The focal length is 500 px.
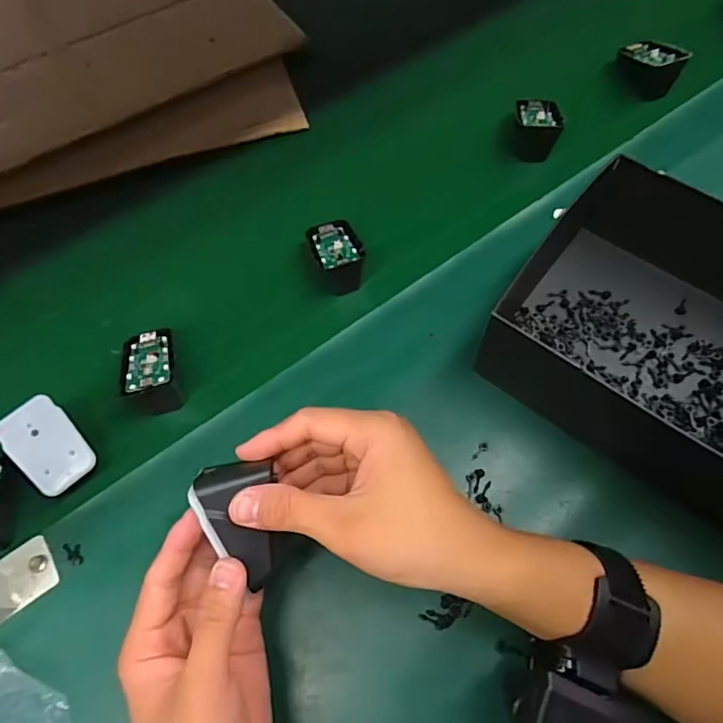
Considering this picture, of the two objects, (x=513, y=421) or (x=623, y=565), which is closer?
(x=623, y=565)

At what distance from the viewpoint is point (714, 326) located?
408 millimetres

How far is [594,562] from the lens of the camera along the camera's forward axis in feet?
0.861

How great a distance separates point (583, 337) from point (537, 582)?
8.81 inches

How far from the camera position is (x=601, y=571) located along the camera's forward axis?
258mm

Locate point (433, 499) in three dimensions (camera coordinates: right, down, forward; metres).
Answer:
(0.037, 0.072, 0.260)

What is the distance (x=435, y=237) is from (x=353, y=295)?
0.106 meters

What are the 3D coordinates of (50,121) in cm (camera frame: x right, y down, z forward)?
(-35.8, -27.6, 57.9)

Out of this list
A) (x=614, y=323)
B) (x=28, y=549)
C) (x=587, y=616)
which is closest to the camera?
(x=587, y=616)

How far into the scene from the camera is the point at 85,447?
37.8cm

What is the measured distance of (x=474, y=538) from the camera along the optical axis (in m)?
0.256

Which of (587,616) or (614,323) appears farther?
(614,323)

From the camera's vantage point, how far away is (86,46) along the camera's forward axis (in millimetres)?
580

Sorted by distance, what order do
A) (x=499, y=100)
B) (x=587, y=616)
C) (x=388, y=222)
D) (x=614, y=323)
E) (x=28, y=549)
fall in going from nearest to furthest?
(x=587, y=616), (x=28, y=549), (x=614, y=323), (x=388, y=222), (x=499, y=100)

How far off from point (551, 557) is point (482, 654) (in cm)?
10.6

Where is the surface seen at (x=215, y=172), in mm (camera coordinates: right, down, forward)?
(-157, -203, 540)

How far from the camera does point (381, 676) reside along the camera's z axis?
0.326 metres

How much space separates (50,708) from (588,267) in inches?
20.20

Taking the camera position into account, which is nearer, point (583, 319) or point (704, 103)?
point (583, 319)

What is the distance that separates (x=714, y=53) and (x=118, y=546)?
31.19 inches

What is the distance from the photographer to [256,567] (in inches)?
10.44

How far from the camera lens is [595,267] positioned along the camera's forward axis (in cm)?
44.0

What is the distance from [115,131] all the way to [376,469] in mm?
482
